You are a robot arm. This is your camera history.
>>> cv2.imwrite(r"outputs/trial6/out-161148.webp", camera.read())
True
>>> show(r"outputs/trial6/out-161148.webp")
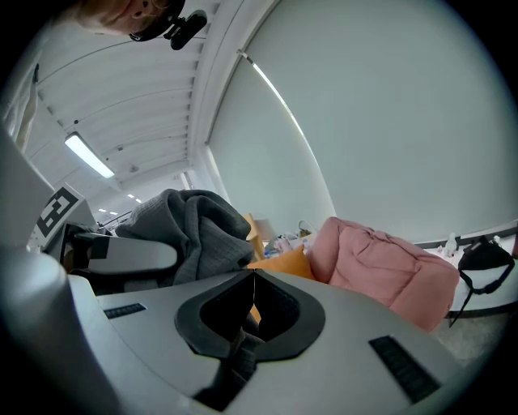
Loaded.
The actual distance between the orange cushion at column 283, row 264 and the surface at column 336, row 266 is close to 0.26m.
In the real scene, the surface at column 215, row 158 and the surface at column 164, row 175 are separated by 1.43m, point to point.
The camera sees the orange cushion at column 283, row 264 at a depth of 0.57m.
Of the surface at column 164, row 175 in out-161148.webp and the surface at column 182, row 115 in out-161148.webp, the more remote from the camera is the surface at column 164, row 175 in out-161148.webp.
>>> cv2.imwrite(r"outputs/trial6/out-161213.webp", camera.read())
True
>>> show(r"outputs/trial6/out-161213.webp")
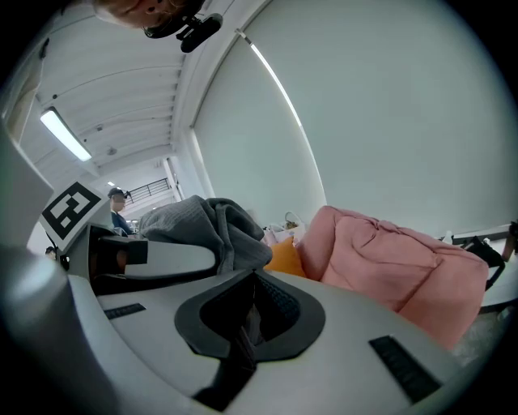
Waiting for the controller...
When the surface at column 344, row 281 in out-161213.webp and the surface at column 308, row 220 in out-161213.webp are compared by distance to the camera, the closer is the surface at column 344, row 281 in out-161213.webp.
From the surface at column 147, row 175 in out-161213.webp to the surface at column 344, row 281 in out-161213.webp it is 7.73m.
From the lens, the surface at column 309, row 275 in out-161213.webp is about 0.48m away.
